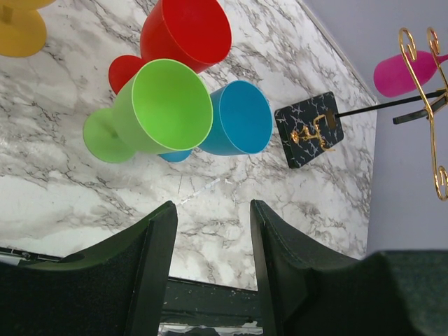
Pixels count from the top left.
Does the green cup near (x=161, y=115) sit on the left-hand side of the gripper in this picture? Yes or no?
yes

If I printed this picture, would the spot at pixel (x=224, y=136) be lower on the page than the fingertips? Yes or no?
no

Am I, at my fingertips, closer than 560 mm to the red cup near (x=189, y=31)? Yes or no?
yes

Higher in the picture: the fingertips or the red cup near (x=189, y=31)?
the red cup near (x=189, y=31)

